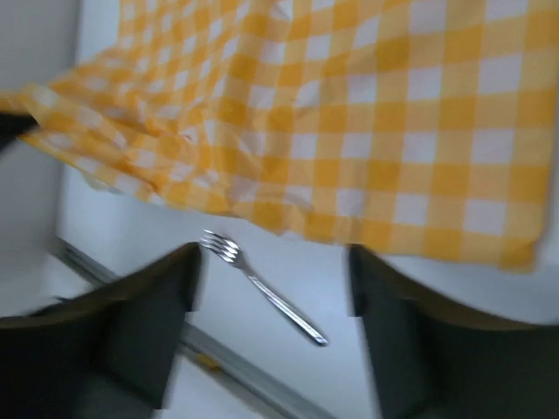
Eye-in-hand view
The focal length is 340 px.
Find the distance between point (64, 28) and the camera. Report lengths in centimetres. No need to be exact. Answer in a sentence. From the viewpoint of this photo, point (64, 28) is 68 cm away.
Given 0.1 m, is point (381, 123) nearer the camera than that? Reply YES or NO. NO
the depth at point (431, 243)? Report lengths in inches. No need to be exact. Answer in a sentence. The z-distance from the camera to point (431, 243) is 10 in.
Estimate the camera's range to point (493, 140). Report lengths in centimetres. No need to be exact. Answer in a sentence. The camera is separated from point (493, 140) by 24 cm.
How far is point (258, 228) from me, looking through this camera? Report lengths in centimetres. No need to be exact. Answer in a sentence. Point (258, 228) is at a depth of 40 cm.
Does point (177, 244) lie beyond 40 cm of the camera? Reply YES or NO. YES
